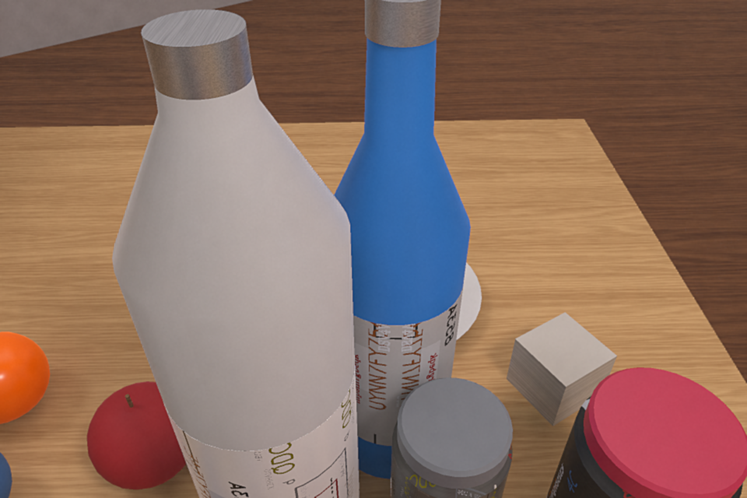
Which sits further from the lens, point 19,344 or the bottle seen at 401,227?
point 19,344
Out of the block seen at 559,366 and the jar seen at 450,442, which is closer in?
jar
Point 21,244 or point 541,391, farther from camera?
point 21,244
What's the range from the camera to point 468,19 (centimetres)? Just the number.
293.8
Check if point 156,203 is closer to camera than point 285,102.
Yes
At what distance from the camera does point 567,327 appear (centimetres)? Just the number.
44.1
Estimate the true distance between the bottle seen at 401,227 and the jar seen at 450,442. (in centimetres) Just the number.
10.9
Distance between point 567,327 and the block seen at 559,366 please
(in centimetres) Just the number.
3.9
